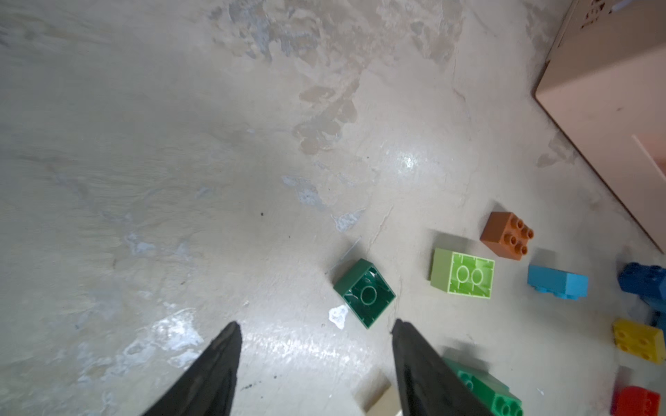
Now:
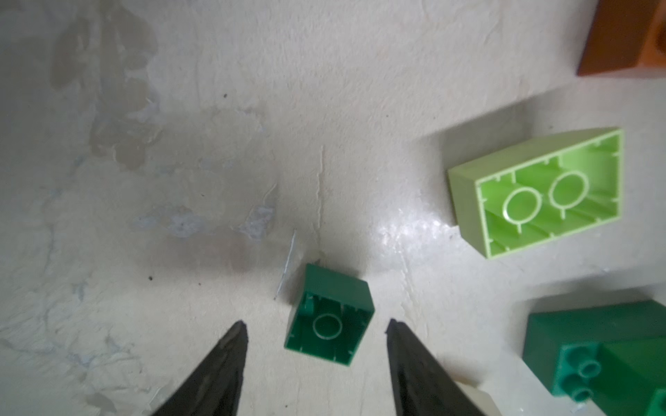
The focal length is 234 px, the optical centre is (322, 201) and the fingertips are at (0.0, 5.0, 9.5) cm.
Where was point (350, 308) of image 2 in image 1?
[385, 288]
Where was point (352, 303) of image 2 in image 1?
[387, 286]
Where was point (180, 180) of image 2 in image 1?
[323, 174]
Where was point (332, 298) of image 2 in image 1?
[380, 278]
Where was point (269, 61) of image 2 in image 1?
[390, 159]
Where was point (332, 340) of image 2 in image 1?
[366, 306]
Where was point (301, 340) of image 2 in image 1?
[349, 298]
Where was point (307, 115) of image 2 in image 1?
[393, 188]
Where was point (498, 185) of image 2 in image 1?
[457, 260]
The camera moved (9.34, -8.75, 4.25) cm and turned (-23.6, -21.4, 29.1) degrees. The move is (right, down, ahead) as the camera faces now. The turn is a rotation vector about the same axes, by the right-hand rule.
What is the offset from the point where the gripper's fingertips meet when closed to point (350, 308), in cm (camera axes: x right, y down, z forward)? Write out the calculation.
In image 1: (385, 288)
Lens distortion: small
With the camera's turn undone = (385, 288) rotated by (23.6, 21.4, -29.1) degrees = (505, 125)
Disparity in y = 125 − 308 = -183 px
Pixels from centre = 125 − 201 = -76 px
Depth = (focal length × move down − pixels from centre × move ahead) / disparity = (234 × (-8.75) − (-76) × 4.25) / (-183) = (-2047.5 − (-323)) / (-183) = -1724.5 / (-183) = 9.4 cm
Right of the camera ≈ 1.1 cm
Down from the camera ≈ 4.1 cm
Offset = (right, down, depth) − fingertips = (1.1, 4.1, 9.4) − (0.0, 5.0, 9.5) = (1.1, -0.9, -0.1) cm
Between the fingers? yes
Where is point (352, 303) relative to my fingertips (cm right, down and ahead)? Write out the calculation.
In image 1: (387, 286)
Lens distortion: small
With the camera's turn undone = (387, 286) rotated by (23.6, 21.4, -29.1) degrees = (507, 122)
Disparity in y = 122 − 303 = -181 px
Pixels from centre = 122 − 201 = -79 px
Depth = (focal length × move down − pixels from centre × move ahead) / disparity = (234 × (-8.75) − (-79) × 4.25) / (-181) = (-2047.5 − (-335.75)) / (-181) = -1711.75 / (-181) = 9.5 cm
Right of the camera ≈ 1.2 cm
Down from the camera ≈ 3.9 cm
Offset = (right, down, depth) − fingertips = (1.2, 3.9, 9.5) − (0.0, 5.0, 9.5) = (1.2, -1.1, 0.0) cm
Between the fingers? maybe
